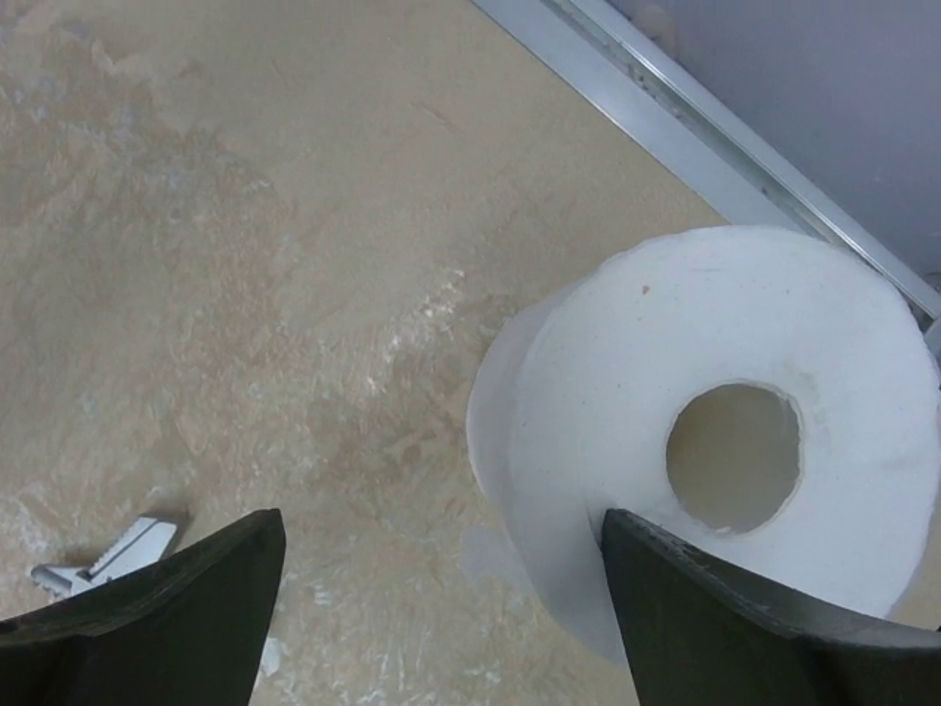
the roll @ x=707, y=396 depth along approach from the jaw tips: 2 centimetres.
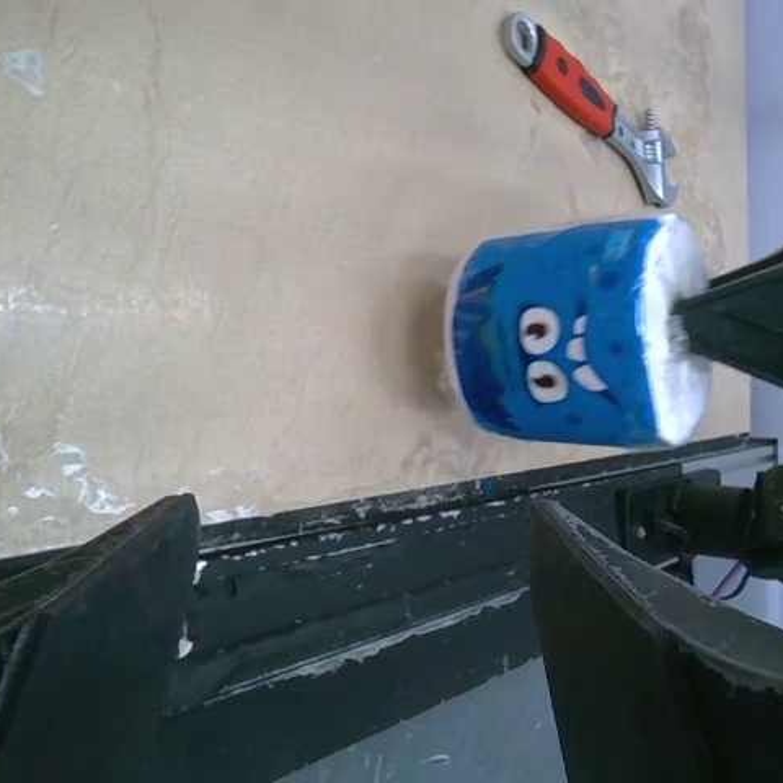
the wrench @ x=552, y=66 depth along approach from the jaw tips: 41 centimetres.
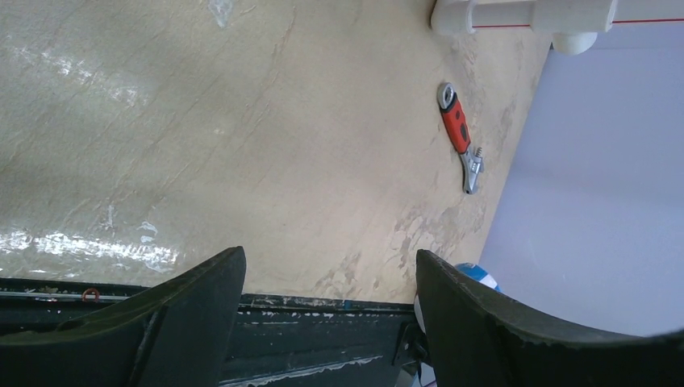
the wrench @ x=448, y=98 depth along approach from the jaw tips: 33 centimetres.
